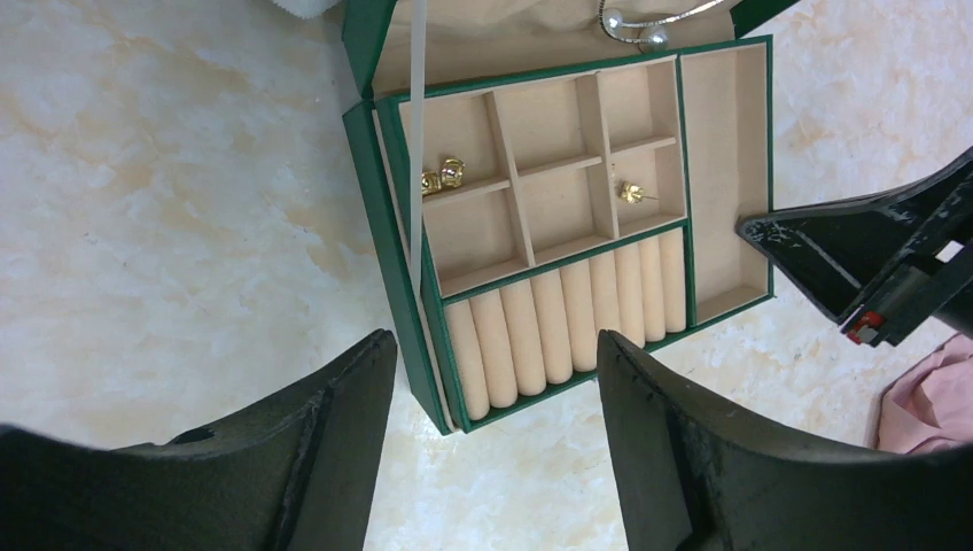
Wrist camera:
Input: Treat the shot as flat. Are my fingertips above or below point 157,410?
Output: above
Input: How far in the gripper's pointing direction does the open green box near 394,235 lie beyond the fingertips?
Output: approximately 8.4 cm
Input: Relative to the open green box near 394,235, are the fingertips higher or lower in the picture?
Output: lower
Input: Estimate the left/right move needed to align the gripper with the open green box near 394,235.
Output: left: 4.8 cm
